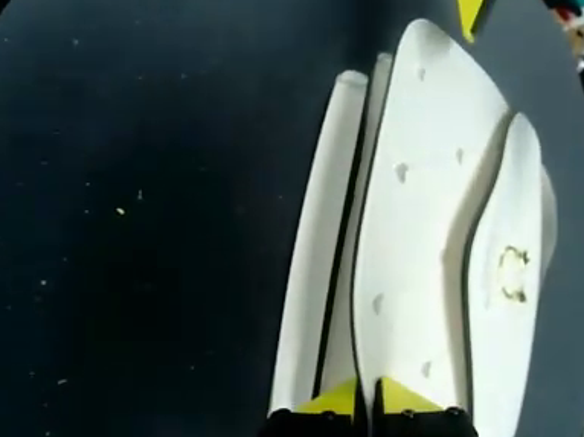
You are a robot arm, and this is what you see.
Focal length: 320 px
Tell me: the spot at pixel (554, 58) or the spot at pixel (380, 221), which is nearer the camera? The spot at pixel (380, 221).
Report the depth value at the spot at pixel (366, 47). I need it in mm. 182mm.
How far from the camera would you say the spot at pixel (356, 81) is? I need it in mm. 172mm.
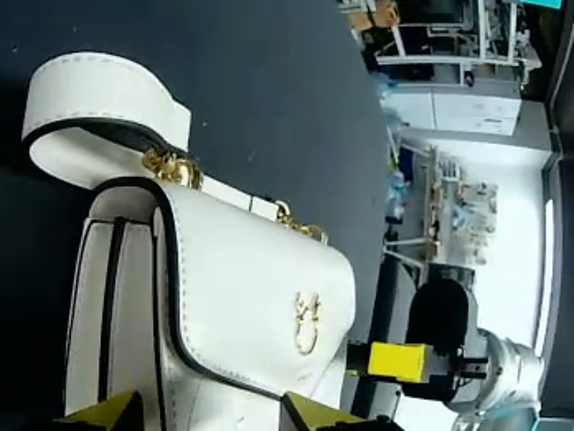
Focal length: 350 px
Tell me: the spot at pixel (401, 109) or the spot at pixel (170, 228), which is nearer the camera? The spot at pixel (170, 228).
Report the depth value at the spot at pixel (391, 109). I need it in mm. 4128mm.
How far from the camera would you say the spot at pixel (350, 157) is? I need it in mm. 452mm.
